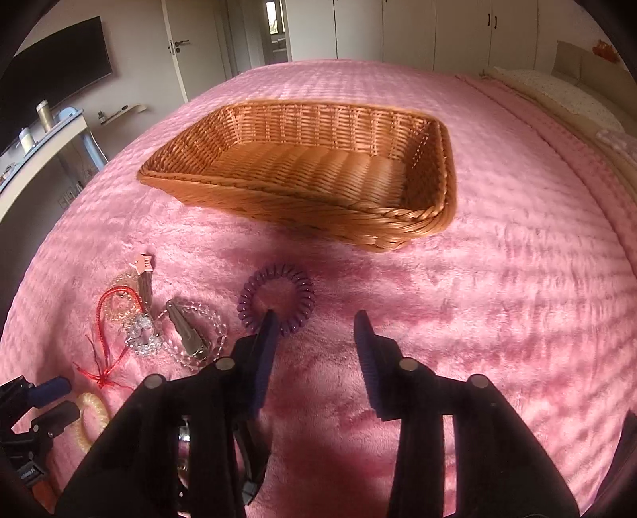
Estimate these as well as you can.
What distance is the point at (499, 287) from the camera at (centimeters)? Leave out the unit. 15.5
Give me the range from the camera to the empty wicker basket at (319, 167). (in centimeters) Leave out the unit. 24.7
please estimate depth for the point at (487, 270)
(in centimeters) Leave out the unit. 16.6
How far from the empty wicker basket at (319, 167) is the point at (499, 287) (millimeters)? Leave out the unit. 207
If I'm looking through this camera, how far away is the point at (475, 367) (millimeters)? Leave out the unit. 121
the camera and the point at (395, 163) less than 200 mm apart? no
